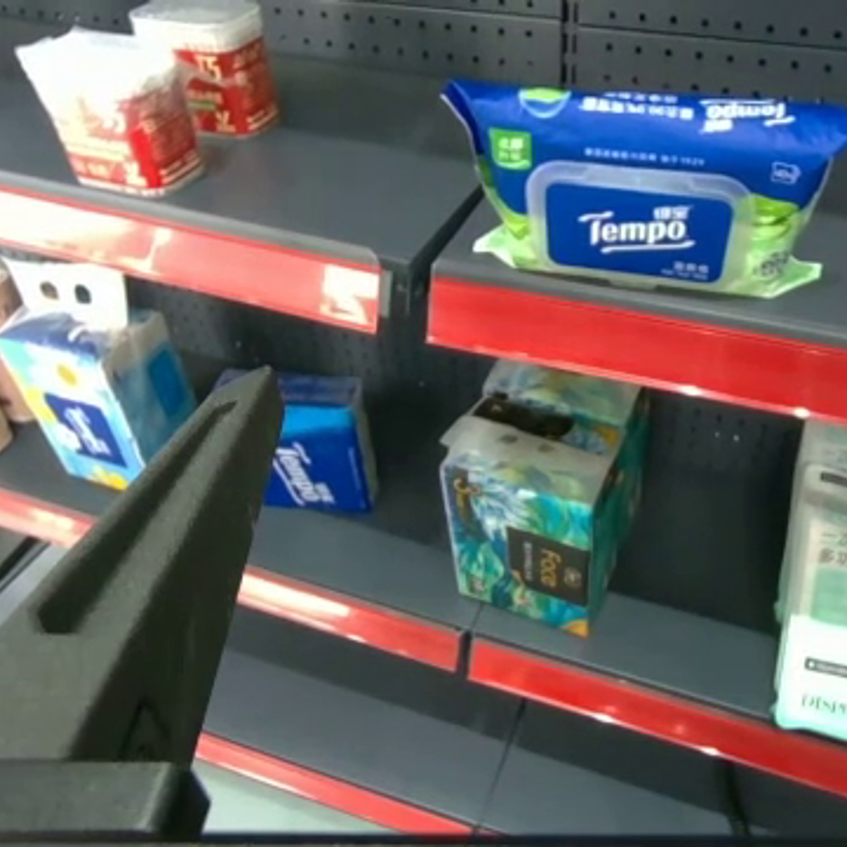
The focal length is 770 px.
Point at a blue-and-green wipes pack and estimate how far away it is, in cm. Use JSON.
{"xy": [657, 201], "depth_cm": 37.1}
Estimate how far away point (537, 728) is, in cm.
94.8
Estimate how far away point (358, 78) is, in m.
0.644
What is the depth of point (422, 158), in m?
0.530
